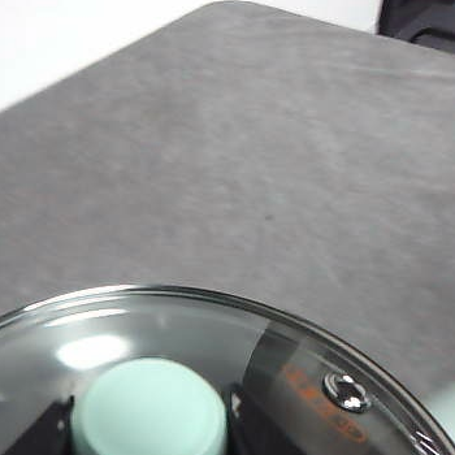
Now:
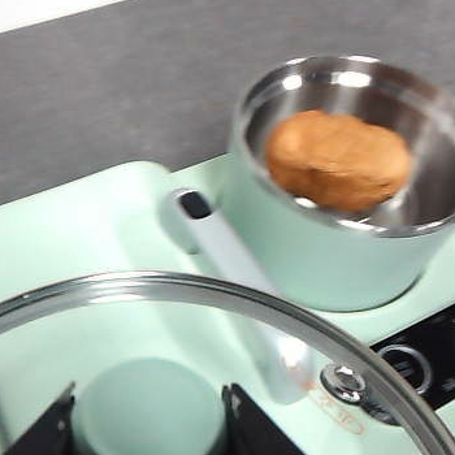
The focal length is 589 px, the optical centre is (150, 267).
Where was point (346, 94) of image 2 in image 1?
hidden
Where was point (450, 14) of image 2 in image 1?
[230, 127]
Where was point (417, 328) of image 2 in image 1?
out of view
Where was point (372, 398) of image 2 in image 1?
moved
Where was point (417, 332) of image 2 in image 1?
out of view
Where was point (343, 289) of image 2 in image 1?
out of view
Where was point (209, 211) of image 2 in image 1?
out of view
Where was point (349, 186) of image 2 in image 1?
out of view
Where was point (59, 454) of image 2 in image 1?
on the gripper
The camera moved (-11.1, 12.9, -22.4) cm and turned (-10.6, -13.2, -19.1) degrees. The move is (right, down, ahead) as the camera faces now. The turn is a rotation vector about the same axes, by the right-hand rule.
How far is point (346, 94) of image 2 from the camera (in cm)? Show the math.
Same point in image 1: hidden, so can't triangulate
Estimated depth ≈ 42.1 cm
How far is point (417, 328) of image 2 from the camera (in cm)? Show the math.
Same point in image 1: out of view, so can't triangulate
Estimated depth ≈ 38.7 cm
